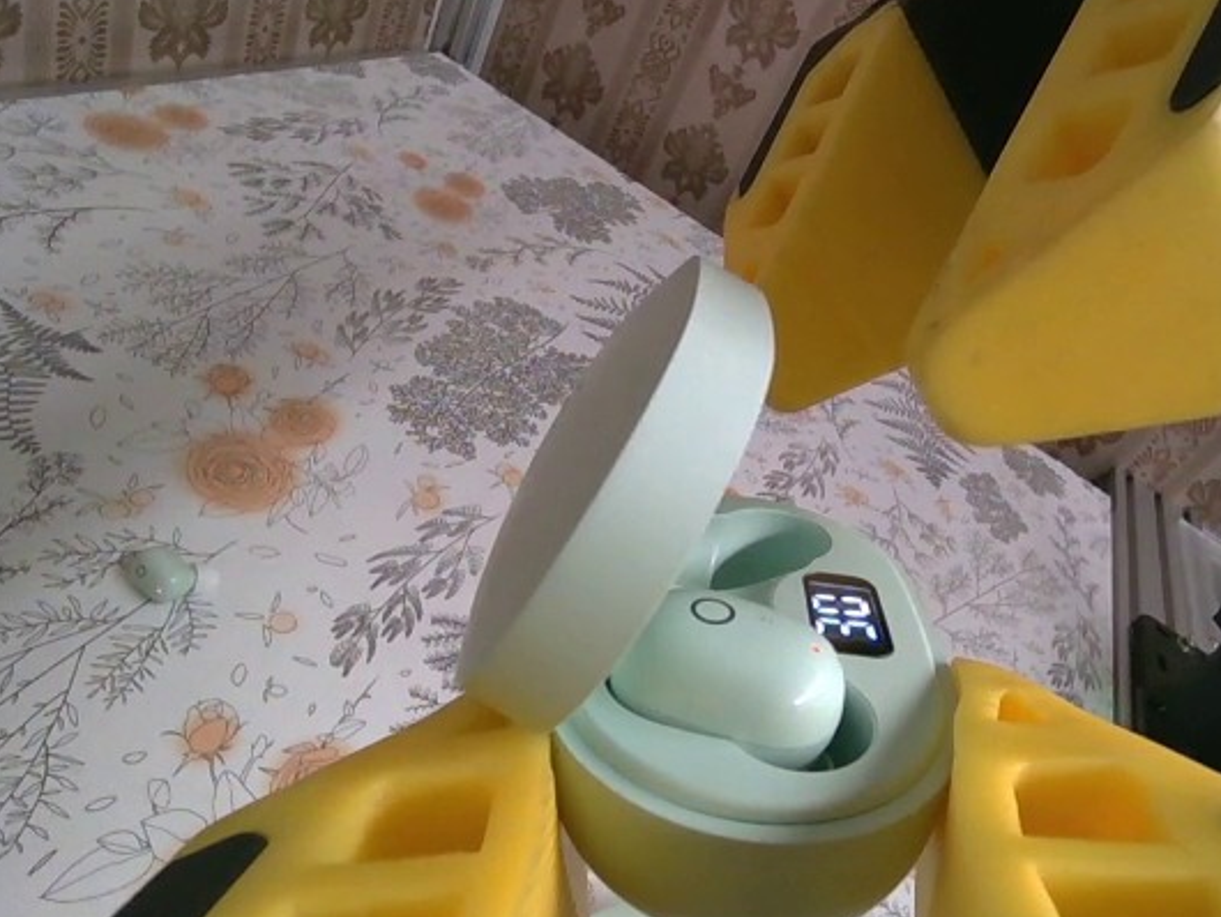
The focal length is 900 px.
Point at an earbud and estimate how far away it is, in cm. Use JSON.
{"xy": [726, 669], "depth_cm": 7.5}
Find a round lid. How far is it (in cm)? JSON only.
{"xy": [639, 457], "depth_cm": 6.6}
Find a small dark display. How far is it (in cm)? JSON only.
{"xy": [844, 602], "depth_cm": 9.5}
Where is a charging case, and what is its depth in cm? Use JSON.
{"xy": [736, 849], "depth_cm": 6.8}
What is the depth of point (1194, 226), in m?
0.081
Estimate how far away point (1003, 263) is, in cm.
8.9
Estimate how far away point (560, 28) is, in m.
0.828
